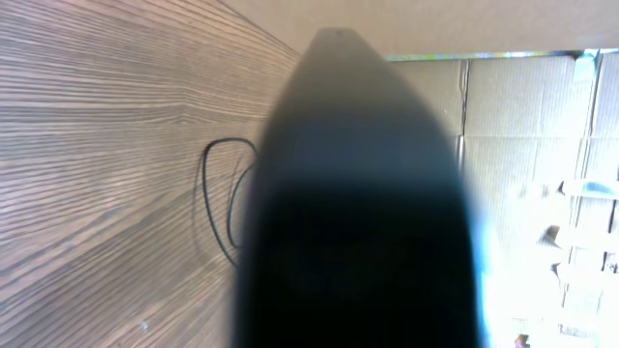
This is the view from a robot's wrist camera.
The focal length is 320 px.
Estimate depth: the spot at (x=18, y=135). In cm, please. It's roughly 22 centimeters from the lens.
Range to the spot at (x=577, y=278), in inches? That's 34 inches.
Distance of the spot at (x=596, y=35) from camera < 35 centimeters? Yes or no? no
